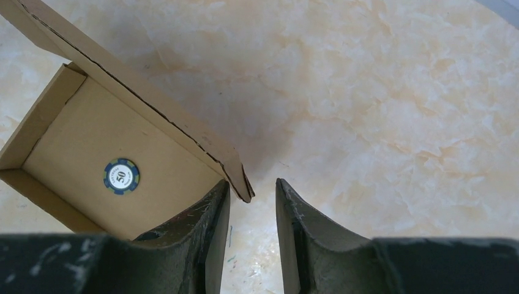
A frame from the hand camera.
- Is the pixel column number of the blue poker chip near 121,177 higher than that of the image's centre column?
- No
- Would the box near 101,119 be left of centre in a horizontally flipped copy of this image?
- No
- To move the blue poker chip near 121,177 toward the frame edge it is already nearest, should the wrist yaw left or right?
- Right
